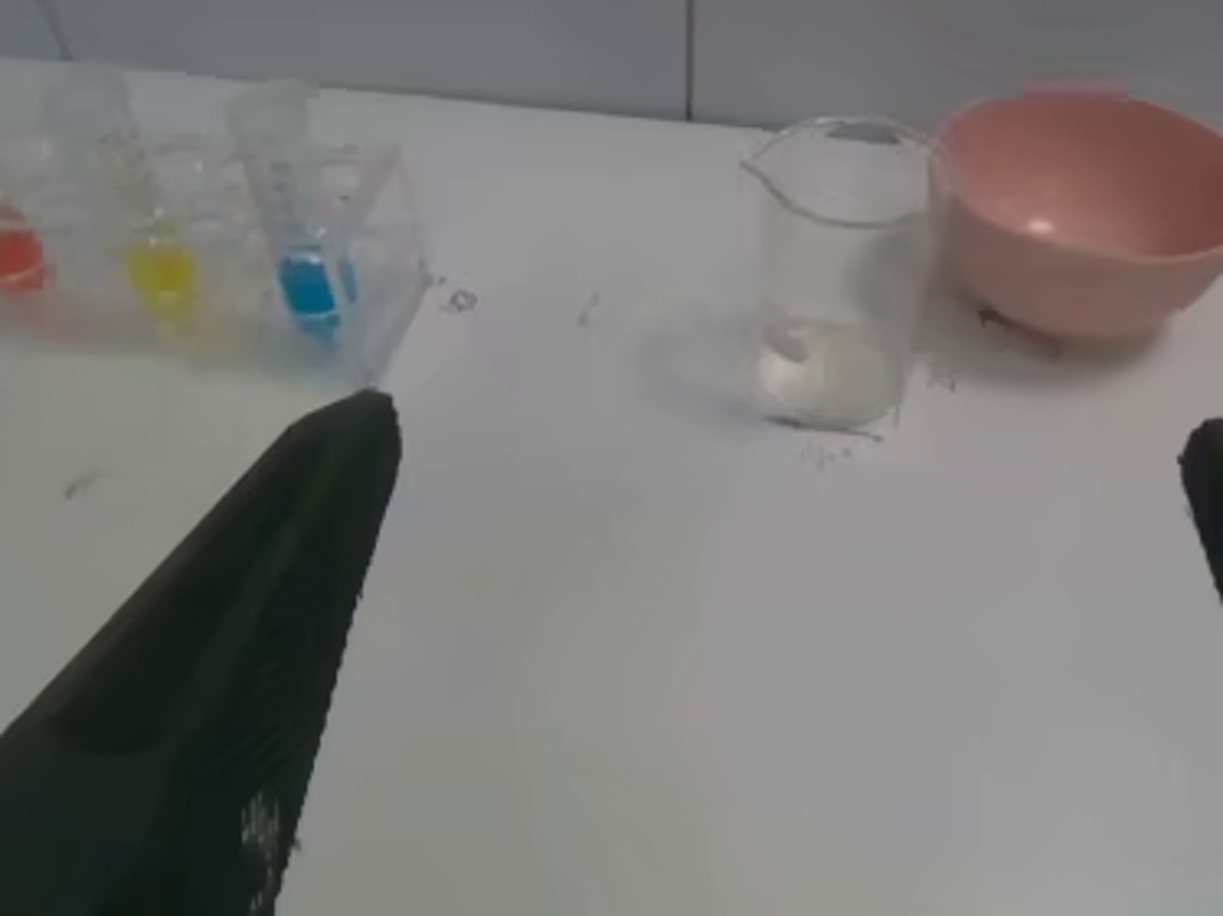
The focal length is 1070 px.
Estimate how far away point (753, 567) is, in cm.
41.2
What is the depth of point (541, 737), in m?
0.362
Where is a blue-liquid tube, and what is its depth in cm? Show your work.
Position in the image: (269, 112)
Edge pixels: (263, 85), (328, 338)
Apparent span = √((328 - 263)² + (338 - 85)²) = 261 px
Real span ≈ 10.7 cm
Distance = focal length × real span / apparent span = 1070 × 10.7 / 261 = 43.9 cm
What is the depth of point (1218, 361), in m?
0.500
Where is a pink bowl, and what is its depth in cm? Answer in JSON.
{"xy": [1106, 194], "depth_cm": 53.5}
